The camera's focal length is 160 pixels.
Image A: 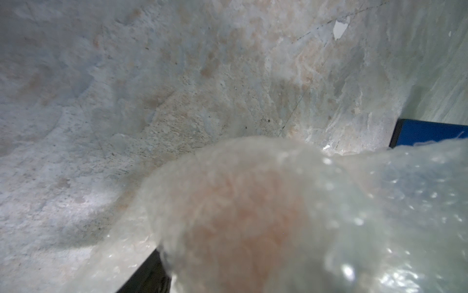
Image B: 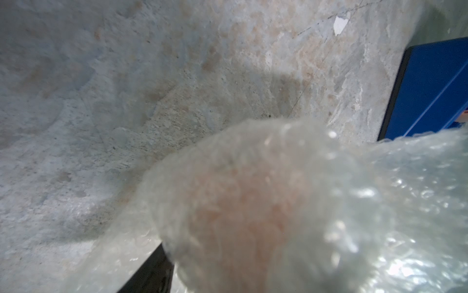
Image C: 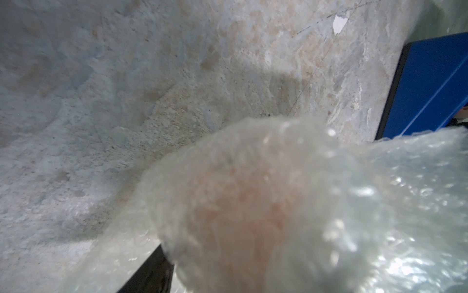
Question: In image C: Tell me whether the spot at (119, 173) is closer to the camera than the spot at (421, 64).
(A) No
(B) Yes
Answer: B

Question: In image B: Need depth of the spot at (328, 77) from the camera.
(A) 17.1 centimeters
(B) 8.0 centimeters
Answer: A

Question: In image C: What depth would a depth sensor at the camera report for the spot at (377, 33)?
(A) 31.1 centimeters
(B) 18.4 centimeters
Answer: B

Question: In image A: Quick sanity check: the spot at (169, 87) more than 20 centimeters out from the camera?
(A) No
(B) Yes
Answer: A

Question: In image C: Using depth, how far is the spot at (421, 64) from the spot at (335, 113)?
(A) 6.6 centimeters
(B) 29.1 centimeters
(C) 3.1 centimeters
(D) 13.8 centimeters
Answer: D

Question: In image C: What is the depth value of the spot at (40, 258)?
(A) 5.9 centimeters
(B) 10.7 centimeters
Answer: B

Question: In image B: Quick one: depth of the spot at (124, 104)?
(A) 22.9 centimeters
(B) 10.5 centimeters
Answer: B

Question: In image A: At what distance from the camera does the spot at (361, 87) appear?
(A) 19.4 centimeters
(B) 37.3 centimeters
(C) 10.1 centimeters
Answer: A

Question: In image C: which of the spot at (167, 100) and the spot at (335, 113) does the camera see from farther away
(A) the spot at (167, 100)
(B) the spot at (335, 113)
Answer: B

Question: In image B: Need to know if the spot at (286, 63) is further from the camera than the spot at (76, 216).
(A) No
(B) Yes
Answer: B

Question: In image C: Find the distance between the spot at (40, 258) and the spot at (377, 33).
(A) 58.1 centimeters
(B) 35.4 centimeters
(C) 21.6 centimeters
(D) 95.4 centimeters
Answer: B

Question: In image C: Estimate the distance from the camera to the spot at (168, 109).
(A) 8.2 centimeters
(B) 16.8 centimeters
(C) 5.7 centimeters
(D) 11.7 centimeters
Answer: D

